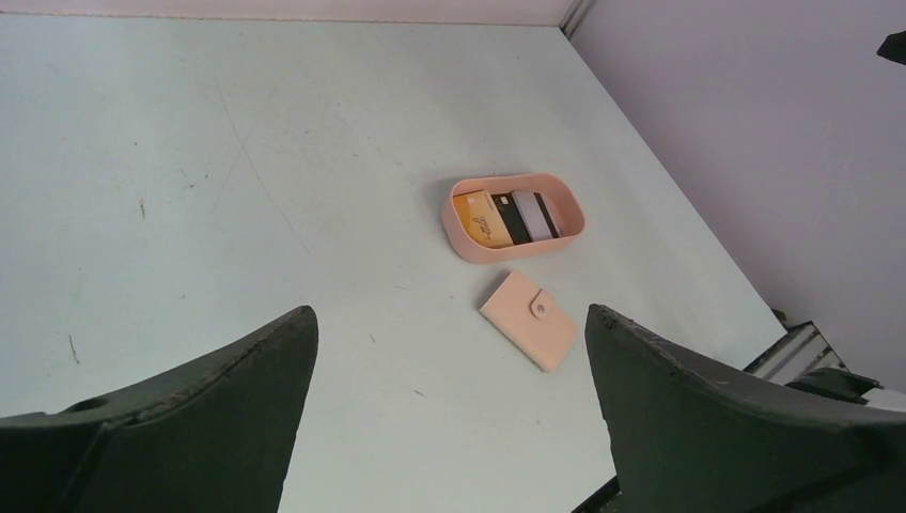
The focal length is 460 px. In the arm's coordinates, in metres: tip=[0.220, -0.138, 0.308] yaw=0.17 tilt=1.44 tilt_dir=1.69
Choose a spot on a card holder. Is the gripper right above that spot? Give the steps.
Card holder: pixel (520, 309)
Spot straight below the gripper: (322, 452)
Error right in the image ≈ 0.195 m
Error up in the image ≈ 0.160 m
Image right, in the arm's axes = (cos(yaw), sin(yaw)) = (cos(0.17), sin(0.17)) = (0.986, 0.169)
Image up, in the arm's axes = (-sin(yaw), cos(yaw)) = (-0.169, 0.986)
Move = error right * image right + error up * image up = 0.195 * (0.986, 0.169) + 0.160 * (-0.169, 0.986) = (0.165, 0.191) m
Goal = tip + move = (0.220, -0.138) + (0.165, 0.191) = (0.385, 0.053) m
Length of the move = sqrt(0.165^2 + 0.191^2) = 0.252 m
Lined up (within 0.02 m)? 0.252 >= 0.02, so no
